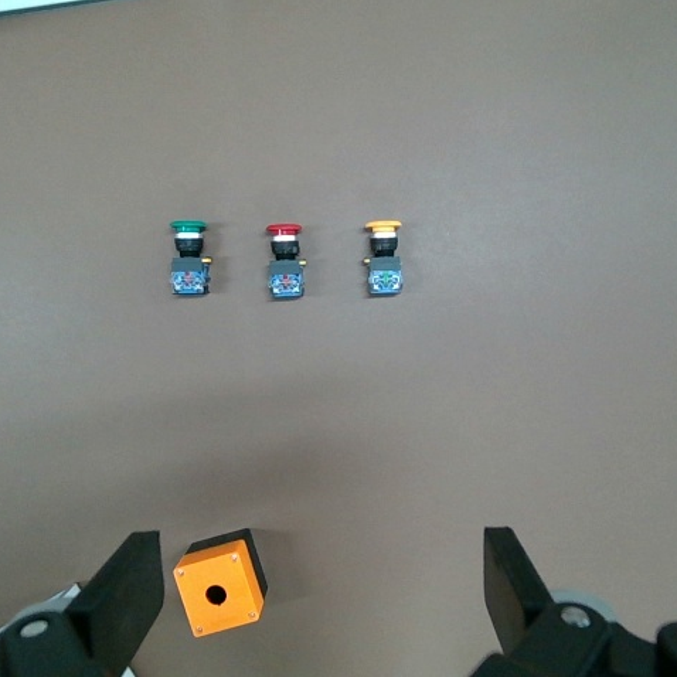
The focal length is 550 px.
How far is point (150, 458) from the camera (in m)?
0.629
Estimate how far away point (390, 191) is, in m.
0.604
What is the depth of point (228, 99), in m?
0.597
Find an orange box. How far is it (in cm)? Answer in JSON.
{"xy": [218, 574], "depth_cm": 57.6}
